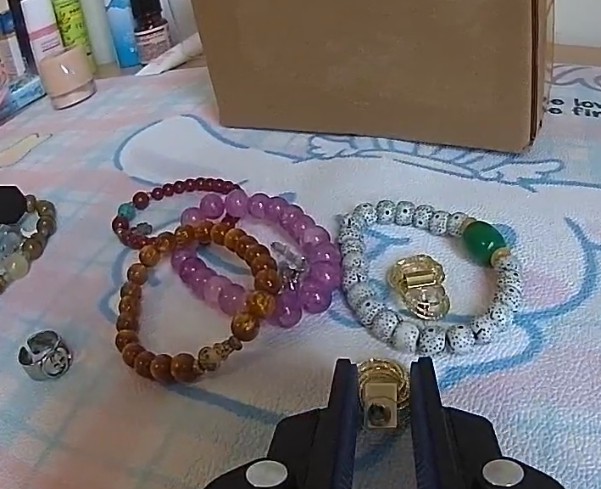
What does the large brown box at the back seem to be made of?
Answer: It seems to be made of cardboard.
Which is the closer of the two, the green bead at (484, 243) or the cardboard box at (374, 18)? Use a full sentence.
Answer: Of the green bead at (484, 243) and the cardboard box at (374, 18), the shallower in depth is the green bead.
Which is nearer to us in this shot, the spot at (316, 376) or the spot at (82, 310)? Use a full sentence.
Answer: Between the spot at (316, 376) and the spot at (82, 310), the lens is nearest to the spot at (316, 376).
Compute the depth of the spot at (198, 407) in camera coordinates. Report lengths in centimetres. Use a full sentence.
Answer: From the viewpoint of this photo, the spot at (198, 407) is 13.7 cm away.
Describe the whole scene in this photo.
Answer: Several beaded bracelets in different colours lie on a pale, pastel-patterned cloth, along with a silver ring and some gold-toned jewellery. Behind them are a brown box and a group of bottles and tubes. A dark gripper reaches in from the bottom edge, with a gold-toned piece between its jaws.
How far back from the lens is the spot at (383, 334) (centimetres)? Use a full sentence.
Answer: The distance from the camera to the spot at (383, 334) is 14.4 cm.
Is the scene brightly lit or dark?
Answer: It is brightly lit.
